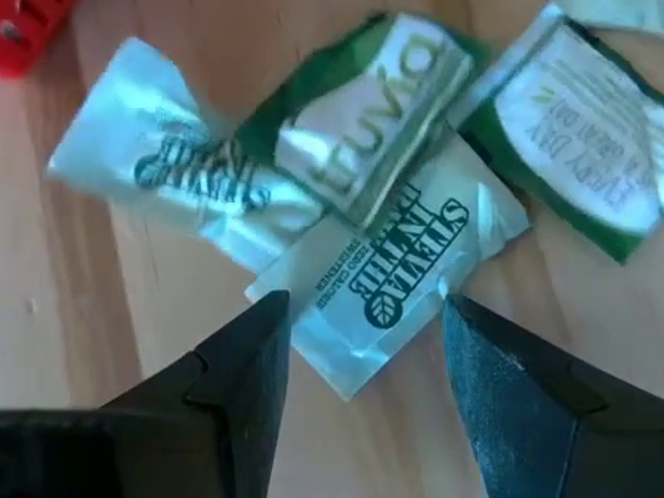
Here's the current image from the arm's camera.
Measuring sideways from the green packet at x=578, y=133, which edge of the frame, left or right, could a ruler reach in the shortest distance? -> Right.
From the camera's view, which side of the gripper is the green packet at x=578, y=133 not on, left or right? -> Left.
